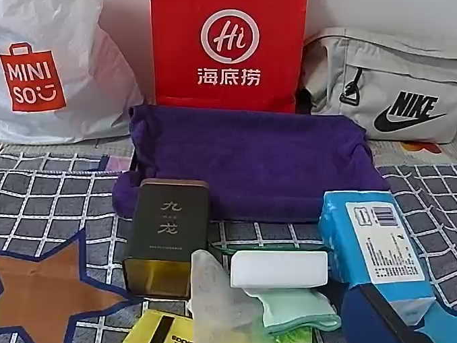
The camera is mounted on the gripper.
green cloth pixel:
x=295, y=307
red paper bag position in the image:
x=228, y=31
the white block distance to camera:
33.6 centimetres.
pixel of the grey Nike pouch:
x=396, y=85
